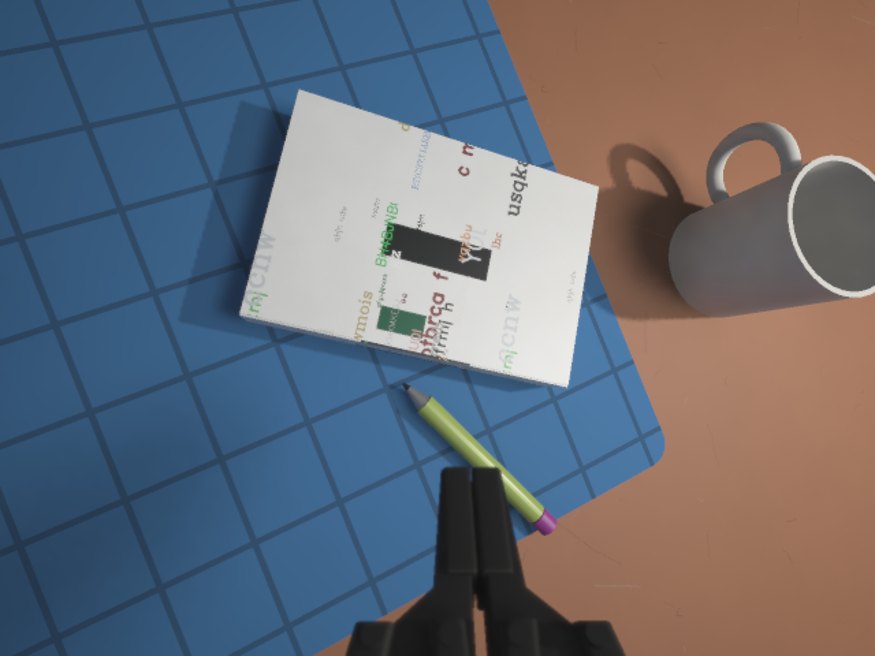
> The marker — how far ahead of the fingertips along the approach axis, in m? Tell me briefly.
The approach-axis offset between the TCP and the marker is 0.100m.
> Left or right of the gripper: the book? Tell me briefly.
To line up with the book, the gripper must shift left.
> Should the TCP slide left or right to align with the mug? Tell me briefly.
The mug lies to the gripper's right.
